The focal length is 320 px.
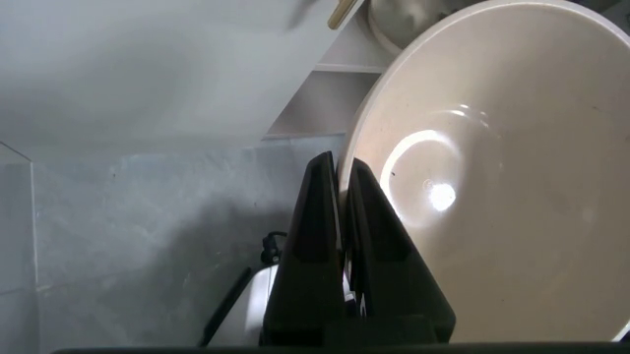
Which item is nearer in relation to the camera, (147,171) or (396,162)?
(396,162)

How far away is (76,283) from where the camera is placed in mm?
629

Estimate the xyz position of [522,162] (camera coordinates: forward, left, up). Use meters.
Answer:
(0.164, -0.108, 0.010)

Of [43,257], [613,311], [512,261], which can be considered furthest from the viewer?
[43,257]

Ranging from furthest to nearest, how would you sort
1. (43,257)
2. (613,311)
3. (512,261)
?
(43,257), (512,261), (613,311)

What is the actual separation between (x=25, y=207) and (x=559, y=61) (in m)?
0.798

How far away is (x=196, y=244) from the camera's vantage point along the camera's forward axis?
0.731m

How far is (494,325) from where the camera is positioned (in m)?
0.149

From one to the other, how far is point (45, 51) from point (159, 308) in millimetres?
559

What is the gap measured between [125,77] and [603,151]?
1.354ft

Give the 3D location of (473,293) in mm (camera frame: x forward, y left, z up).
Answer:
(160, -80, -56)

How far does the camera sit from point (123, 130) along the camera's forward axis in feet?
1.623

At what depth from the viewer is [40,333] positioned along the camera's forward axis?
1.953 ft

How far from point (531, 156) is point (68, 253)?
2.549ft

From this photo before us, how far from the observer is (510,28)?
125 millimetres

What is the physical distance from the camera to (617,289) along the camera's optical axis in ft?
0.433

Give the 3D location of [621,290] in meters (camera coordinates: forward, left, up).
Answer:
(0.131, -0.127, -0.045)

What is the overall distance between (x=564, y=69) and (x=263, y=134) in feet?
1.854

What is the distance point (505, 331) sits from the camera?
147mm

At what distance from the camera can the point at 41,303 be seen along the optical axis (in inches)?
23.72

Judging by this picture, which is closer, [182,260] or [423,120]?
[423,120]

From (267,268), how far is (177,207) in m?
0.301

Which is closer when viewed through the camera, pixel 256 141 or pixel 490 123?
pixel 490 123
